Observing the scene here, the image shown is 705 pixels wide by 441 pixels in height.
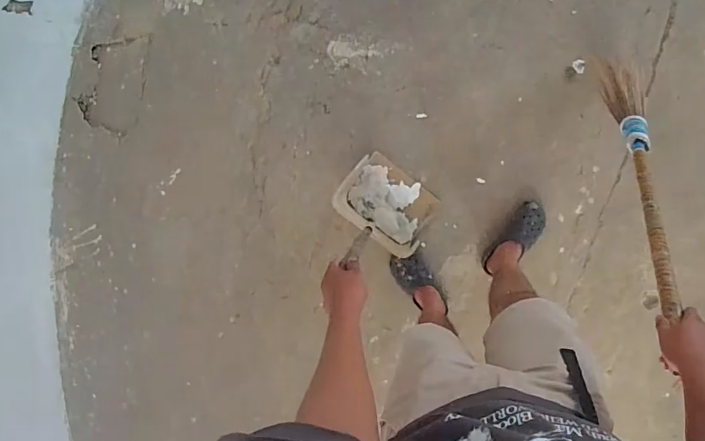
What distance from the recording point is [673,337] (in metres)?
0.497

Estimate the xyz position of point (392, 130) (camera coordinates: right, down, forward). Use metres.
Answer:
(0.106, -0.259, 1.361)

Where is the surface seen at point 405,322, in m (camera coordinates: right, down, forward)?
(0.153, 0.297, 1.369)

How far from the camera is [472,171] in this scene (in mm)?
1352

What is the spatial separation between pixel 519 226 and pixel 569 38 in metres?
0.597

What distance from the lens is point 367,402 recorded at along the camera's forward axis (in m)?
0.505

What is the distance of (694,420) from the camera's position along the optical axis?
405 millimetres

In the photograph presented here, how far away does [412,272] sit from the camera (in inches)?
54.19

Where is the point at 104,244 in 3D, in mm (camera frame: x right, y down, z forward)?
(-920, 46, 1557)

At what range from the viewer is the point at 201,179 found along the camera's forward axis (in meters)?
1.455

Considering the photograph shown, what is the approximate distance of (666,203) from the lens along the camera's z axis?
4.089ft

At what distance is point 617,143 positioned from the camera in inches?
49.71

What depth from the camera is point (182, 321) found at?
152.9cm
